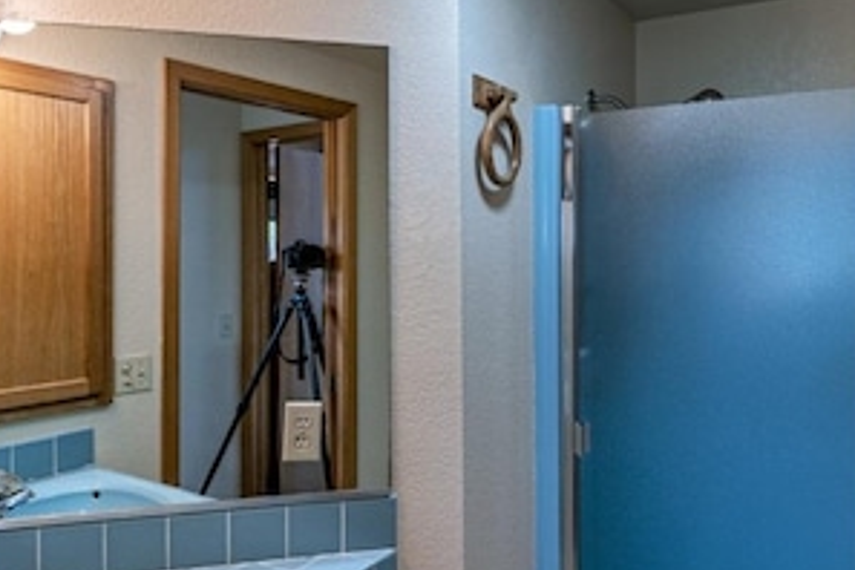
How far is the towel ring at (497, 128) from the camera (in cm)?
168.5
